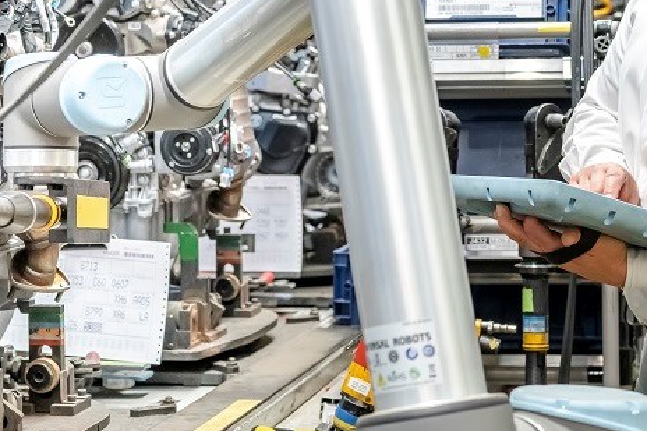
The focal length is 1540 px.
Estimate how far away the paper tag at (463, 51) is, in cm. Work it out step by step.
Endpoints: (428, 52), (499, 51)
Actual span ≈ 19.1 cm
Span in the image = √((499 − 428)² + (52 − 51)²) = 71 px
Depth = focal length × actual span / span in the image = 1540 × 19.1 / 71 = 414.3 cm
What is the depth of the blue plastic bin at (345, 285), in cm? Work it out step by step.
Endpoints: (338, 248), (348, 326)
Actual span ≈ 24.9 cm
Span in the image = √((348 − 338)² + (326 − 248)²) = 79 px
Depth = focal length × actual span / span in the image = 1540 × 24.9 / 79 = 485.4 cm
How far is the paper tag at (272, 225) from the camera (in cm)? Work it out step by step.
Endpoints: (279, 174), (279, 277)
Actual span ≈ 36.0 cm
Span in the image = 277 − 174 = 103 px
Depth = focal length × actual span / span in the image = 1540 × 36.0 / 103 = 538.3 cm
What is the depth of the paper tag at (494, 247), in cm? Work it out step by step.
Endpoints: (463, 248), (519, 248)
Actual span ≈ 15.0 cm
Span in the image = 519 − 463 = 56 px
Depth = focal length × actual span / span in the image = 1540 × 15.0 / 56 = 412.5 cm
